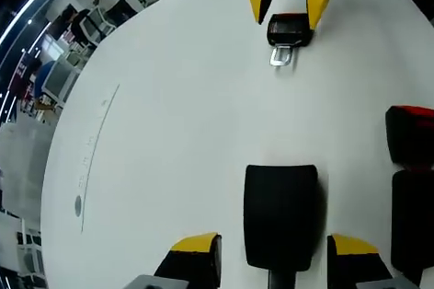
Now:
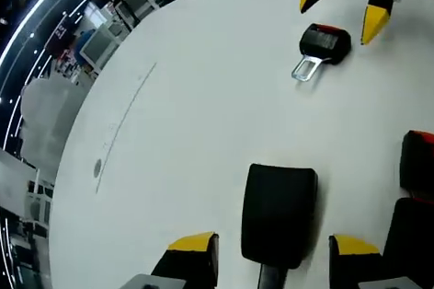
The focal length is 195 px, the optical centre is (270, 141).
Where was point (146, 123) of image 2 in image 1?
[119, 148]
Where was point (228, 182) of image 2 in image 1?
[215, 193]
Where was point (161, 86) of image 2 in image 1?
[127, 106]
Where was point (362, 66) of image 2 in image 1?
[331, 46]
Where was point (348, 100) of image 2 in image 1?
[322, 85]
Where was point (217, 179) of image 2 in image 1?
[202, 191]
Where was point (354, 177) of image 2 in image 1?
[344, 160]
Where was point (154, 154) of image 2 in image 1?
[132, 178]
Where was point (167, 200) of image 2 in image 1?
[156, 224]
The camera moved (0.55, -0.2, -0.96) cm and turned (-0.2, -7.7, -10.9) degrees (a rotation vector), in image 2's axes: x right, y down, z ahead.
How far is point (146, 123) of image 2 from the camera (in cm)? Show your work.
In image 1: (119, 148)
Lens distortion: too large to triangulate
Estimated depth ≈ 25.6 cm
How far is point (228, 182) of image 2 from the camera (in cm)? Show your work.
In image 1: (215, 193)
Lens distortion: small
With the camera's turn undone = (215, 193) rotated by (0.2, 7.7, 10.9) degrees = (234, 182)
Parallax in x = 234 - 228 = 6 px, too small to triangulate
Estimated depth ≈ 17.9 cm
